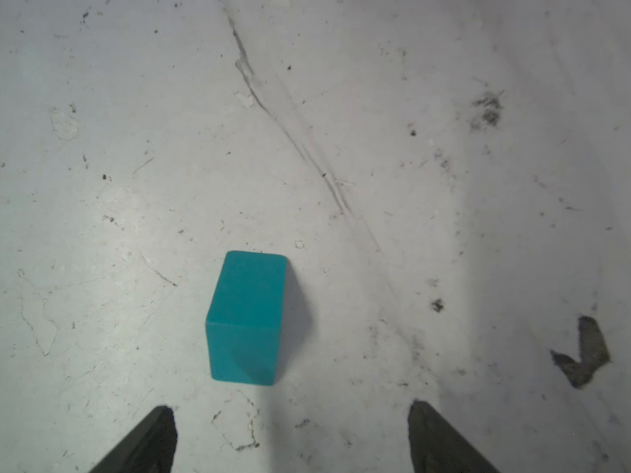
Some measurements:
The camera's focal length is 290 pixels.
**Question:** Give your best guess for how wide the teal block at pixel (x=245, y=308) is. (in millimetres) A rough figure will do. Write numbers in words.
**Answer:** Twenty-nine millimetres

